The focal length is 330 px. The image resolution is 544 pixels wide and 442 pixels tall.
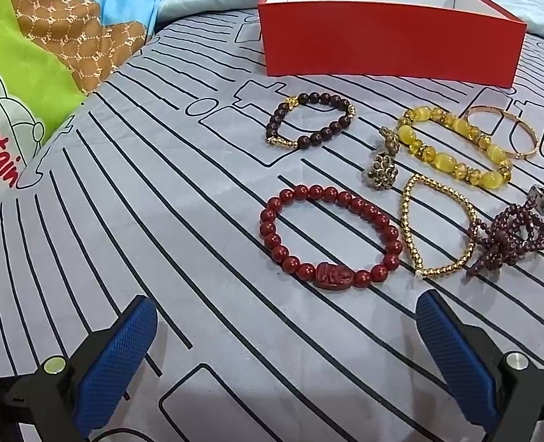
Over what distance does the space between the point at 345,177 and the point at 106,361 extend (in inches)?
5.78

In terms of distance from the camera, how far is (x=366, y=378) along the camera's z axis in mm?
110

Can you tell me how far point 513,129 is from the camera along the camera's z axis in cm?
18.7

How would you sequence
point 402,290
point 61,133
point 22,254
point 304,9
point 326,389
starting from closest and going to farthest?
point 326,389 < point 402,290 < point 22,254 < point 304,9 < point 61,133

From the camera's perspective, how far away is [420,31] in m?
0.202

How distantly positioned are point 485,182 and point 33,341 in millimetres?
264

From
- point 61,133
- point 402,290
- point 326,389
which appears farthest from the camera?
point 61,133

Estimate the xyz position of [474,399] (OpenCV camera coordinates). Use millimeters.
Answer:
(51, 47, 63)

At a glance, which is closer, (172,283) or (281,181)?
(172,283)

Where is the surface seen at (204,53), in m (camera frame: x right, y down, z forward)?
(-0.074, -0.177, 0.310)

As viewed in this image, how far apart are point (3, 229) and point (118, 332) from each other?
0.180m

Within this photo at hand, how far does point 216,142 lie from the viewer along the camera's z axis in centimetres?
20.7

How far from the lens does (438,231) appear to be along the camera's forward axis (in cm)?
14.7

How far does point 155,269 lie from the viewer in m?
0.153

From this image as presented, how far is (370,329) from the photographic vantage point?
0.402ft

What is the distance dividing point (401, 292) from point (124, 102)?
271mm

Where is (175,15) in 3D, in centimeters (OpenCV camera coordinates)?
(-15.3, -31.5, 41.6)

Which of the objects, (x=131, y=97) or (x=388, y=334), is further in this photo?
(x=131, y=97)

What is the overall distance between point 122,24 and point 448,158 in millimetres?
471

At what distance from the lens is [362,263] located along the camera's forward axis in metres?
0.143

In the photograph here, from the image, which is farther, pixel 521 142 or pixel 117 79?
pixel 117 79

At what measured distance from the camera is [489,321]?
0.373ft

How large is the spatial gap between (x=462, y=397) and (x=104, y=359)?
0.100 meters
